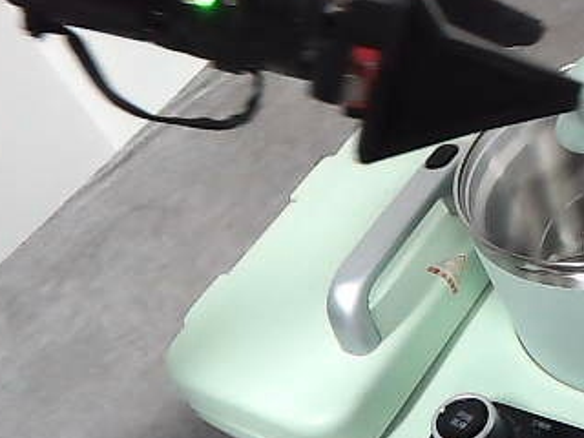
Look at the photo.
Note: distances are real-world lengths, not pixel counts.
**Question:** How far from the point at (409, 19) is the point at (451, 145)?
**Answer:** 18.2 centimetres

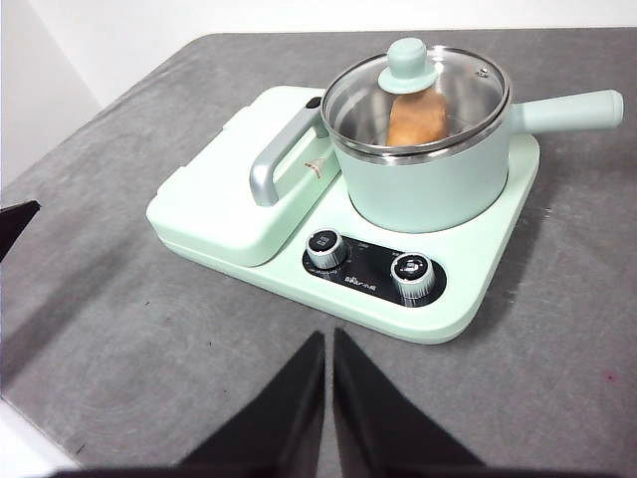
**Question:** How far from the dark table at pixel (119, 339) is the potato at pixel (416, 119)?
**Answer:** 38.0 centimetres

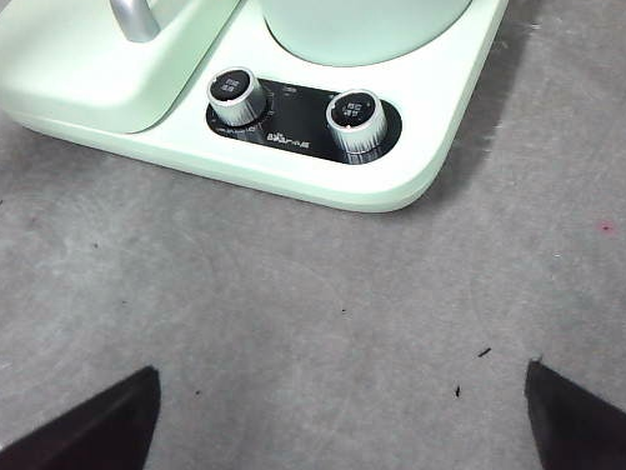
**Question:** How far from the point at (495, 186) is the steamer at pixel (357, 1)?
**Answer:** 14.3 centimetres

